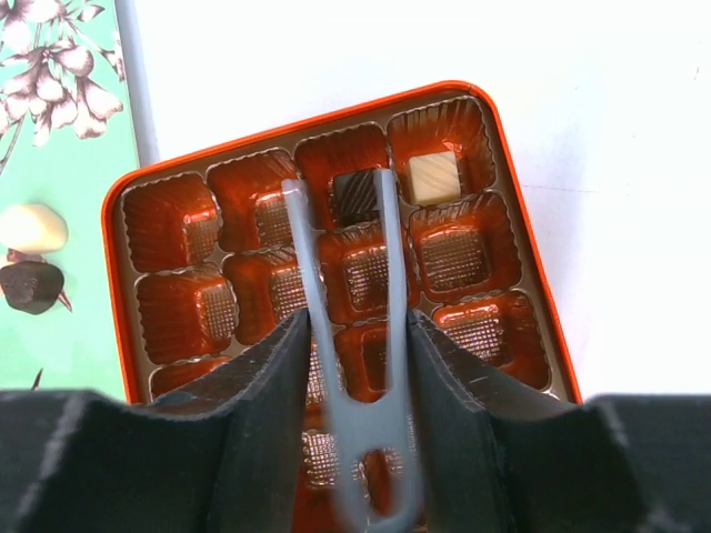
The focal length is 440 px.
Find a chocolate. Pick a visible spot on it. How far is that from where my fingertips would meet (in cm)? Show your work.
Where the fingertips would meet: pixel (356, 318), depth ≈ 14.9 cm
Chocolate: pixel (33, 283), depth ≈ 23.9 cm
Forward = object depth − fingertip depth = 23.9 − 14.9 = 9.0 cm
Right of the fingertips ≈ -18.0 cm
Down from the fingertips ≈ -0.9 cm
Straight-line distance = √(forward² + right² + down²) = √(9.0² + (-18.0)² + (-0.9)²) = 20.1 cm
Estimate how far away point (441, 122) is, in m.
0.198
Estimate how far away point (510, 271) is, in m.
0.190
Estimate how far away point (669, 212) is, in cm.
21.9
